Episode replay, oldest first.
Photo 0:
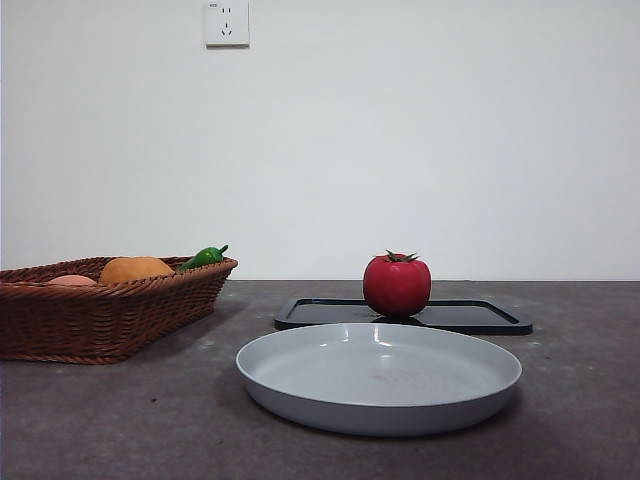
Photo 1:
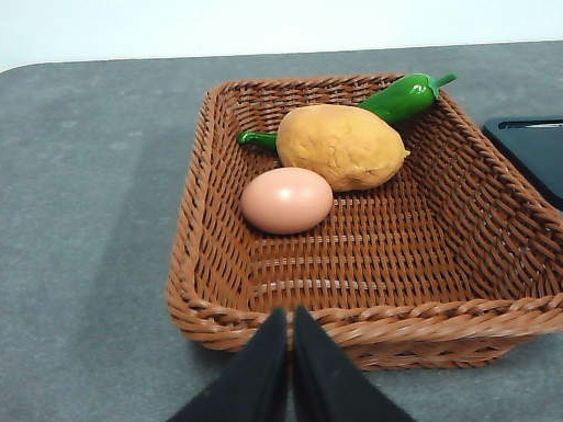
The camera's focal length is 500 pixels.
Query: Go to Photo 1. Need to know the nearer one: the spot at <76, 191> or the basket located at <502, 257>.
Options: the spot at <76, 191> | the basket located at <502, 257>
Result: the basket located at <502, 257>
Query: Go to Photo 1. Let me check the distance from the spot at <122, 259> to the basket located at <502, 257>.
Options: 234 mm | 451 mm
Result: 234 mm
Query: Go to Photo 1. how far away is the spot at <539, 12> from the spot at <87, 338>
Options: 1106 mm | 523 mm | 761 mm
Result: 761 mm
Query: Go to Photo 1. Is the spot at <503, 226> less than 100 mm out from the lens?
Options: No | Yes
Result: No
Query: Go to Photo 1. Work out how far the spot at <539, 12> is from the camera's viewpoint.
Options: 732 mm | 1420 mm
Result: 732 mm
